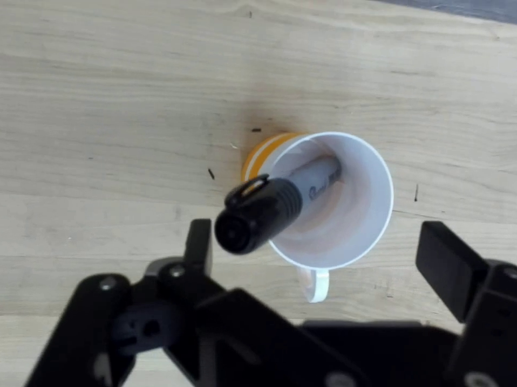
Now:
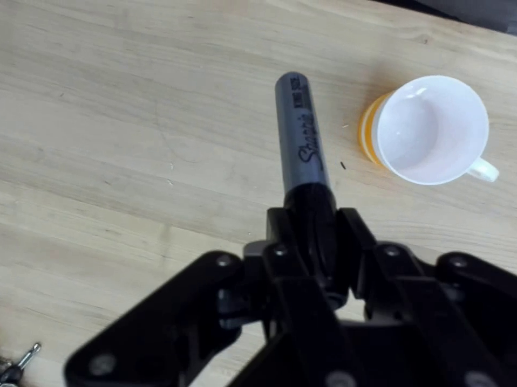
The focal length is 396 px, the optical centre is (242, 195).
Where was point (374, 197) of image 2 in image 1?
hidden
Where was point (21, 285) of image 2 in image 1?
out of view
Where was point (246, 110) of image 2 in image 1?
[30, 137]
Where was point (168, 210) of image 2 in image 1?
out of view
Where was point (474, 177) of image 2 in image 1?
hidden
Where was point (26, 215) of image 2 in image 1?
out of view
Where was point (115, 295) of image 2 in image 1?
out of view
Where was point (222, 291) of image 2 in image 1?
on the gripper
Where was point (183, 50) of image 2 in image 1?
out of view
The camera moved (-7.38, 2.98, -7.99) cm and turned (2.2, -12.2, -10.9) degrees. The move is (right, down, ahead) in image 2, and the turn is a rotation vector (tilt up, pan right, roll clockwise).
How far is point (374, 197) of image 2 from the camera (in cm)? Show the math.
In image 1: hidden, so can't triangulate
Depth ≈ 35.8 cm
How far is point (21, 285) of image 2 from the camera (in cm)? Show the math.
In image 1: out of view, so can't triangulate
Depth ≈ 39.4 cm
